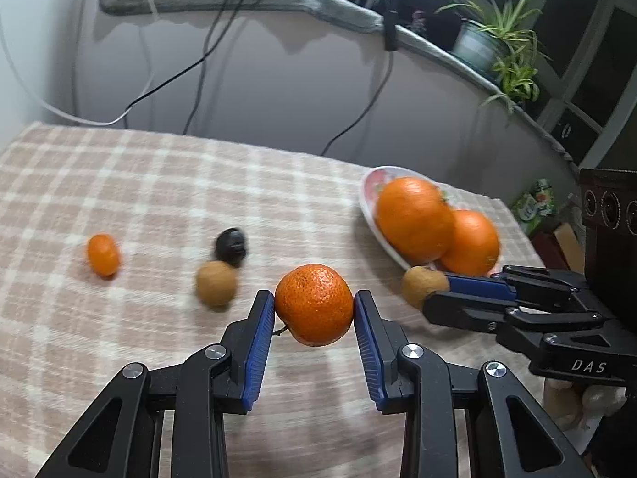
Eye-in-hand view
A robot reported the small orange fruit at (x=313, y=300) as the more distant object compared with the dark fruit at (x=231, y=250). Was that report accurate?
Answer: no
Should the photographer's focus distance for the potted plant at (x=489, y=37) be set nearer or farther compared with that for the dark fruit at (x=231, y=250)?
Answer: farther
Would light from a torch held at the small orange fruit at (x=313, y=300) have to travel left or right across the picture to reach the potted plant?
Answer: right
Suppose the potted plant is centered in the frame; which way should the camera turn to center the dark fruit at (x=231, y=250) instead, left or right?
Answer: left
Which of the small orange fruit at (x=313, y=300) or the potted plant could the wrist camera touch with a longer straight move?
Answer: the potted plant
